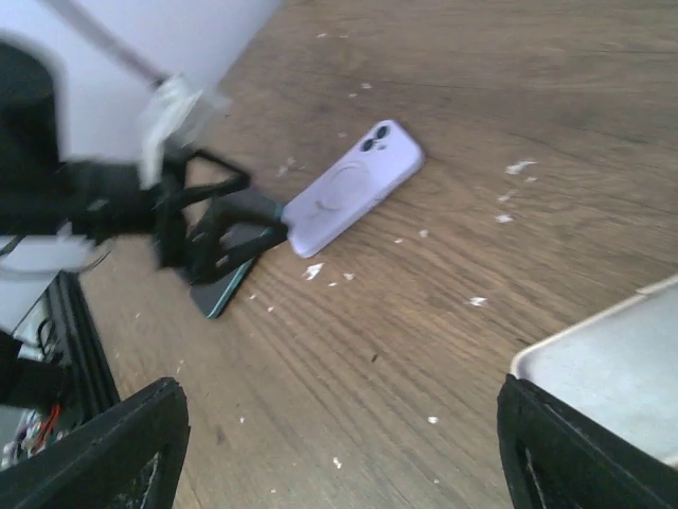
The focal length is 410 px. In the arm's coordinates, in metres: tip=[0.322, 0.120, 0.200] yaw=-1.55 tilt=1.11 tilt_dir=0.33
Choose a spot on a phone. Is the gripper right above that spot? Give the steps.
Phone: pixel (387, 156)
Going straight down, the gripper lands at: (522, 476)
Offset right in the image: about -0.056 m
Offset up in the image: about 0.268 m
Image right, in the arm's axes = (cos(yaw), sin(yaw)) = (cos(-1.55), sin(-1.55)) = (0.021, -1.000)
Image up, in the arm's axes = (-sin(yaw), cos(yaw)) = (1.000, 0.021)
Move = offset right * image right + offset up * image up = -0.056 * (0.021, -1.000) + 0.268 * (1.000, 0.021) = (0.267, 0.062) m
New position = tip + move = (0.322, 0.120) + (0.267, 0.062) = (0.589, 0.182) m
Distance to move = sqrt(0.267^2 + 0.062^2) = 0.274 m
Lined up (within 0.02 m)? 0.274 >= 0.02, so no
